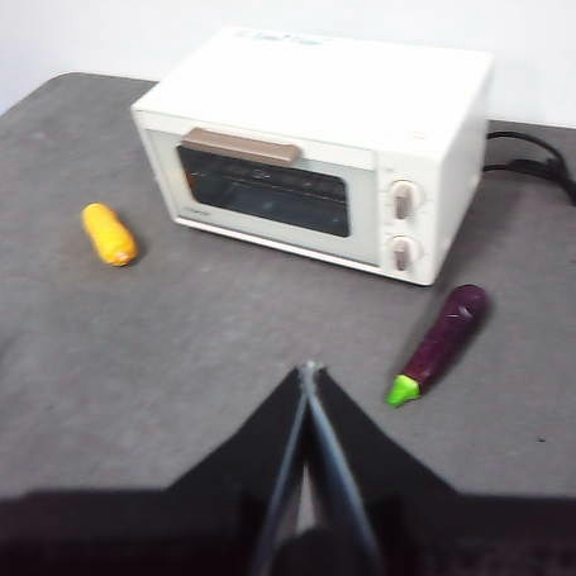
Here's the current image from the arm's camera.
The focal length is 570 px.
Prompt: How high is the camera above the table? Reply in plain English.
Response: It's 520 mm up.

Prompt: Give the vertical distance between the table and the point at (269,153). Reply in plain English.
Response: Its height is 186 mm.

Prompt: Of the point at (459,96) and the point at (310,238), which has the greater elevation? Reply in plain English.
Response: The point at (459,96) is higher.

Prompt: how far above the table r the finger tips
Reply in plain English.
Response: The tips are 406 mm up.

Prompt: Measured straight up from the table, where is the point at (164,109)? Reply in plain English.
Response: It's 200 mm up.

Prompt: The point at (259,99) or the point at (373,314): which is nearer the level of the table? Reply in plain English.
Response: The point at (373,314) is lower.

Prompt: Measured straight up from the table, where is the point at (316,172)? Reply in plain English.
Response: It's 156 mm up.

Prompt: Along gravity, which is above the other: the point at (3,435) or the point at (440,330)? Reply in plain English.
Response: It's the point at (440,330).

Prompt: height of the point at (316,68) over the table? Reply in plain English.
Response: Its height is 203 mm.

